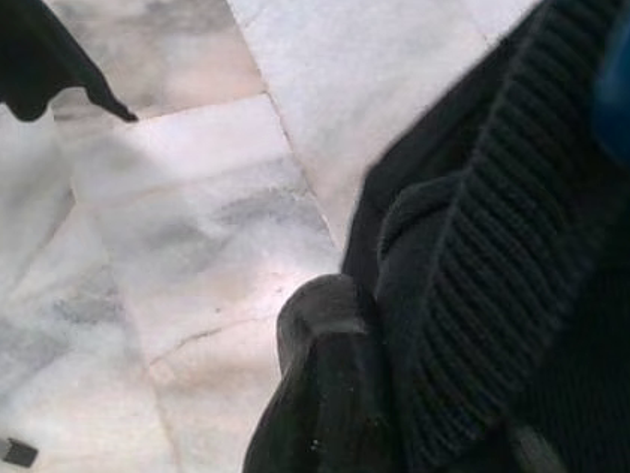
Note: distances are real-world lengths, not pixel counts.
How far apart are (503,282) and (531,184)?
0.01 metres

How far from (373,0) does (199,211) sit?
0.43m

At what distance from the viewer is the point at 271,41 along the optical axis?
933 millimetres

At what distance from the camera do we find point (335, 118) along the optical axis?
865 mm

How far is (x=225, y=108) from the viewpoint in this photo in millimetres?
891

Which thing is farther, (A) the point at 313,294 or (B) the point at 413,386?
(A) the point at 313,294

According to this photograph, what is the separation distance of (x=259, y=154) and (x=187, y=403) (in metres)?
0.35

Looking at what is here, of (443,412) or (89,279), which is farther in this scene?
(89,279)

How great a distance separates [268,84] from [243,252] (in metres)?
0.27

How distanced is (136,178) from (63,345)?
247mm

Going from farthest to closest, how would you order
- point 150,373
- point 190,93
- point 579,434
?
point 190,93 > point 150,373 > point 579,434

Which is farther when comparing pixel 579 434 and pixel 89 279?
pixel 89 279

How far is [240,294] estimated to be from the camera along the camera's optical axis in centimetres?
77.2

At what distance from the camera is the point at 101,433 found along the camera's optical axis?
72.0cm

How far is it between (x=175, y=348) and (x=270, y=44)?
482mm

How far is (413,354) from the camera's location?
66 mm

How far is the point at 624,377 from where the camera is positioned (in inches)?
3.89

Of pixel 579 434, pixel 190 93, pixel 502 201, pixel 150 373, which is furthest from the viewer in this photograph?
pixel 190 93

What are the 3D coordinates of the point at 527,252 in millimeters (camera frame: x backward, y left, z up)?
(-59, -21, -2)

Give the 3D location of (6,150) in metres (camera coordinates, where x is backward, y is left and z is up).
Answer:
(-0.904, 0.460, 0.129)

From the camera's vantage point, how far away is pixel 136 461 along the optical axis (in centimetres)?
70.3

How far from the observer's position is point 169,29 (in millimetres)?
966

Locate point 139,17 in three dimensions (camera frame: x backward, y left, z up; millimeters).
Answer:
(-983, 284, 356)
